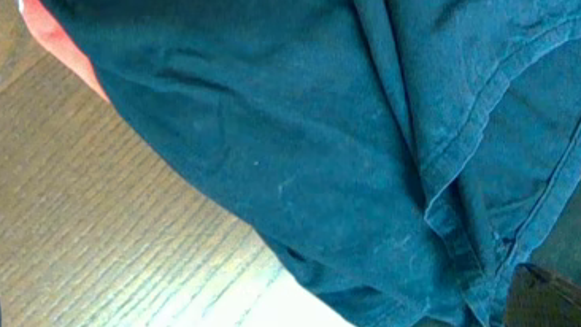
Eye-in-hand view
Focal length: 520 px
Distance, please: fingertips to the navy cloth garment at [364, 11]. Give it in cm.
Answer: 15.2 centimeters
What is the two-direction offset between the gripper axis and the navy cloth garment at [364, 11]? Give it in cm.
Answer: 4.8 centimeters to the right; 2.4 centimeters up
